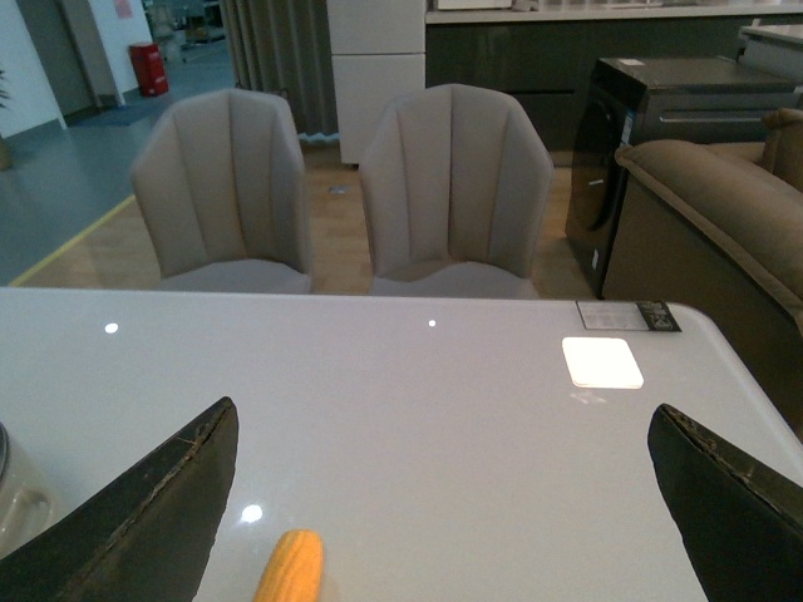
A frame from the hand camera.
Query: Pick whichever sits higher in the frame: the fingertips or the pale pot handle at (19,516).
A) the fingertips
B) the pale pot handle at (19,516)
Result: A
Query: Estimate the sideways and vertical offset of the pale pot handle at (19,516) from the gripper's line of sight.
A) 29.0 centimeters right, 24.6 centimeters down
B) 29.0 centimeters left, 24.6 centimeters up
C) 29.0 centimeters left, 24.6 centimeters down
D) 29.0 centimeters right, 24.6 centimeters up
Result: C
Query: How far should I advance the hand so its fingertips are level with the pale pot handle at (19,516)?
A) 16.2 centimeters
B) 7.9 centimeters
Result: A
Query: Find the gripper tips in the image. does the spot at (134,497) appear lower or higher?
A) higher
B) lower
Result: B
